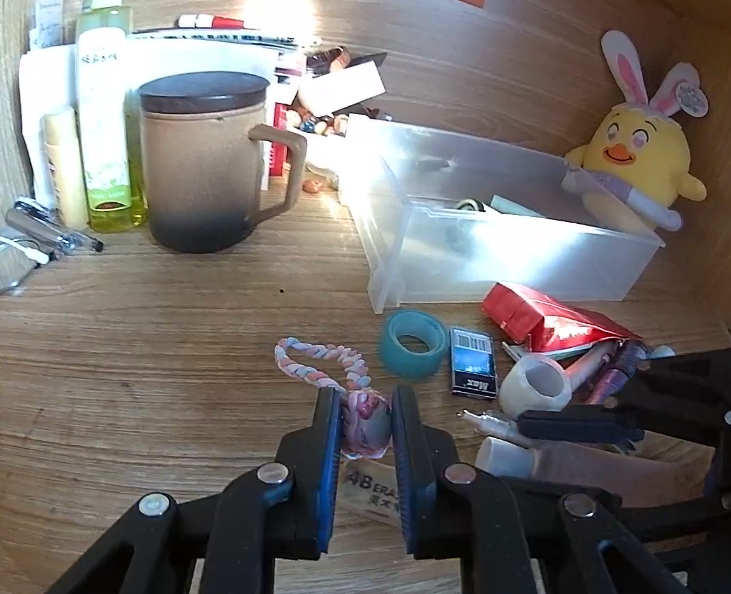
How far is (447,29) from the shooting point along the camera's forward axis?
35.7 cm

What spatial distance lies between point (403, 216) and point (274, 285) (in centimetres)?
9.9

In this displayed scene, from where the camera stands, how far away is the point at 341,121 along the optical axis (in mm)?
331

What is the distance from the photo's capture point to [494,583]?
47 millimetres

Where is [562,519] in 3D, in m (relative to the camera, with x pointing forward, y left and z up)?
(0.061, -0.039, -0.044)

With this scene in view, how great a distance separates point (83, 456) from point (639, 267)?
1.370 feet

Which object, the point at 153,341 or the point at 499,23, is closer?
the point at 153,341

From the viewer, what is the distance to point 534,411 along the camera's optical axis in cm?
17.8

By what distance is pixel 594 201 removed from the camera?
34.9 cm

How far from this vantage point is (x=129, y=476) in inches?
5.43

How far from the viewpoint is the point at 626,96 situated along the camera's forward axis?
0.399 m

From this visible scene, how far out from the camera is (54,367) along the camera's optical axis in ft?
0.542

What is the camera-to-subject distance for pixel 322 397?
11.3cm

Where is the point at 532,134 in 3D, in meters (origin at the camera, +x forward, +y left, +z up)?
(0.463, -0.226, 0.221)

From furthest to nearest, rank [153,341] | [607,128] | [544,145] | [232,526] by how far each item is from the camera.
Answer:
[544,145] → [607,128] → [153,341] → [232,526]

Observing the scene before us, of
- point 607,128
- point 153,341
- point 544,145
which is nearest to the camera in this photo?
point 153,341

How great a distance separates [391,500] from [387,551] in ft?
0.078

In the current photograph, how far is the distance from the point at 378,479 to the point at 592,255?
22.5 centimetres

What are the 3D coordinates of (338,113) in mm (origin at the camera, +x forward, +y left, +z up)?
(345, 26, 176)

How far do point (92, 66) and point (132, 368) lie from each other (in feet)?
0.642

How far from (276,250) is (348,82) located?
177mm

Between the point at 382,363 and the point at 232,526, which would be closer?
the point at 232,526

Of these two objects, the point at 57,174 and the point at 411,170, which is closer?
the point at 57,174
